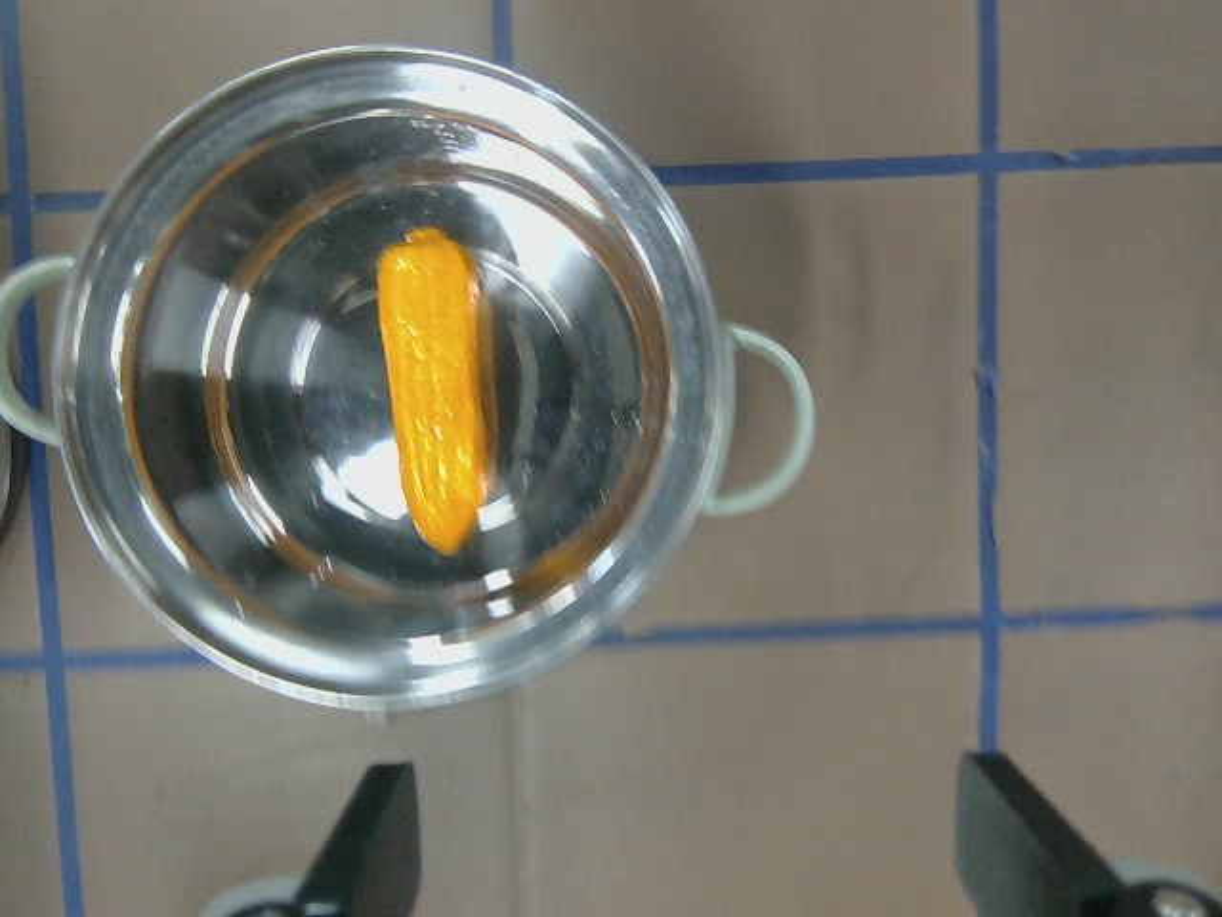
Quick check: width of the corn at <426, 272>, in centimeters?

3.6 centimeters.

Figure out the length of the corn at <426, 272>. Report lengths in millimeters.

136 millimeters.

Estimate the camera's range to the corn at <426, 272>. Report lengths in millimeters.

360 millimeters.

